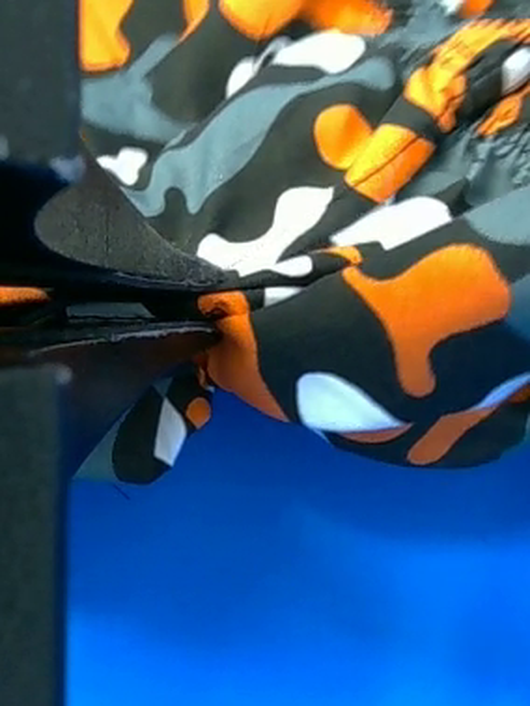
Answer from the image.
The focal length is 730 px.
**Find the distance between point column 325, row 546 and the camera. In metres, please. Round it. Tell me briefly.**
The camera is 0.18 m from point column 325, row 546.

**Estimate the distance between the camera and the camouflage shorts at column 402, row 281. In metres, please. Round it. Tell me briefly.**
Estimated at 0.13 m.

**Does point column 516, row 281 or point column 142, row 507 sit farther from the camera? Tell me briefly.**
Point column 142, row 507 is deeper.

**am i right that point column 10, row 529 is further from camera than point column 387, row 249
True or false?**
False

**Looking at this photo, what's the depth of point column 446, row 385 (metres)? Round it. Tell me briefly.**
Depth: 0.13 m.

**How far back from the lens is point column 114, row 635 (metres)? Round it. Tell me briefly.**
Approximately 0.18 m.

